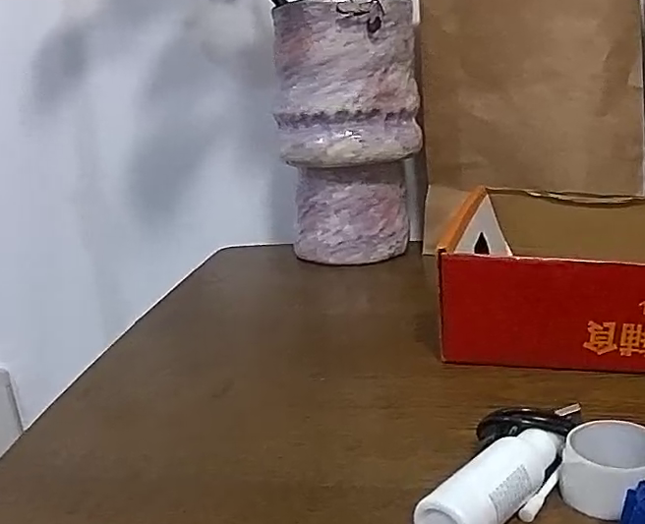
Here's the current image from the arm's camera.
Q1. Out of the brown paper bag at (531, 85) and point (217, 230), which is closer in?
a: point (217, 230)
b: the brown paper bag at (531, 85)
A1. b

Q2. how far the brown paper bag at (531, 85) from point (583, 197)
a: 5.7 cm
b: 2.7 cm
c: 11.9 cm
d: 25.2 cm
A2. c

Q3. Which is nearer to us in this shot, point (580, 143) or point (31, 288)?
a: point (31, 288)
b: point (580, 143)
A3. b

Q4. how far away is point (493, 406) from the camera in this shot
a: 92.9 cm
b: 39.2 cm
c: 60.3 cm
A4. b

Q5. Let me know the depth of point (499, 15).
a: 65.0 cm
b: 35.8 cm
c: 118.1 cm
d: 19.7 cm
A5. a

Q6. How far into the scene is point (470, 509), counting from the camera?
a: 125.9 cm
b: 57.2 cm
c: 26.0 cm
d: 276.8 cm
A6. c

